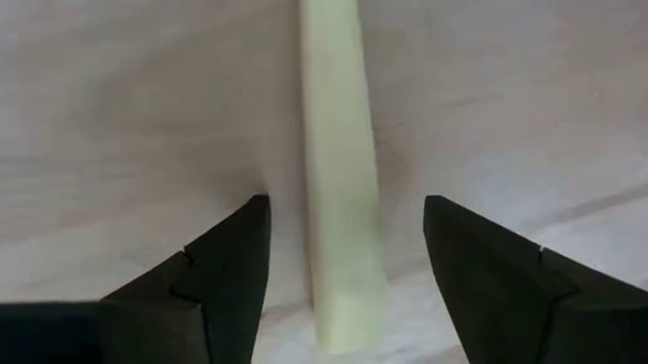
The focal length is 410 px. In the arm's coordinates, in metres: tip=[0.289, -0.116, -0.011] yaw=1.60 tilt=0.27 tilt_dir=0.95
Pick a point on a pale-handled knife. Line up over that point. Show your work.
Pale-handled knife: at (340, 199)
Spot straight below the gripper: (344, 211)
Offset right in the image: about -0.003 m
Offset up in the image: about 0.007 m
Image right, in the arm's axes = (cos(yaw), sin(yaw)) = (cos(1.60), sin(1.60)) = (-0.029, 1.000)
Image up, in the arm's axes = (-sin(yaw), cos(yaw)) = (-1.000, -0.029)
Move = offset right * image right + offset up * image up = -0.003 * (-0.029, 1.000) + 0.007 * (-1.000, -0.029) = (-0.007, -0.003) m
Target = tip + move = (0.289, -0.116) + (-0.007, -0.003) = (0.282, -0.119) m
Distance to move = sqrt((-0.007)^2 + (-0.003)^2) = 0.008 m
Lined up to begin with (within 0.02 m)? 0.008 < 0.02, so yes
